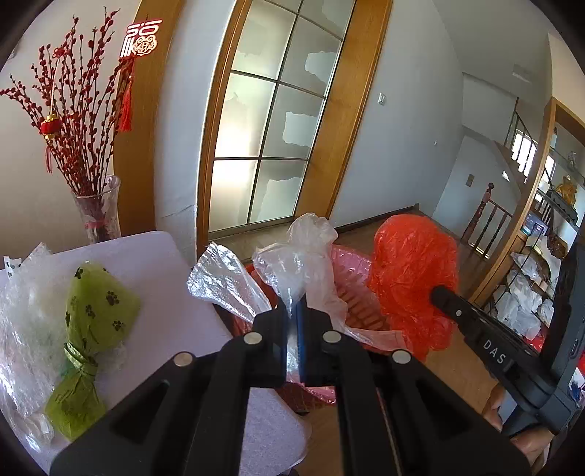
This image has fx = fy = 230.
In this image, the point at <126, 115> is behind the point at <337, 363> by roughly 153 millimetres.
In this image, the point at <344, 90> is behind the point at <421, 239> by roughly 1102 millimetres.
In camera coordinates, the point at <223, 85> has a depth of 684 millimetres.
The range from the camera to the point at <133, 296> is 215 millimetres.
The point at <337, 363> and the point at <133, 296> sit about 254 millimetres from each other.
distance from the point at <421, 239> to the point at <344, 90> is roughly 1526 millimetres
